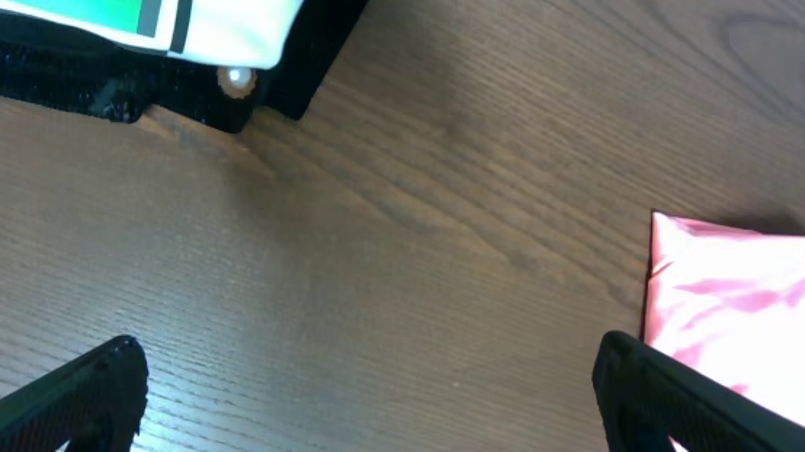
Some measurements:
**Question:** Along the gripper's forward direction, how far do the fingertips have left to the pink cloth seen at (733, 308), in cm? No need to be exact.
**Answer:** 20

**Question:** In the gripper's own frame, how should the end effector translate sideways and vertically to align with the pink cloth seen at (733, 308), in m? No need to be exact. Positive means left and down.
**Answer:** [-0.27, 0.16]

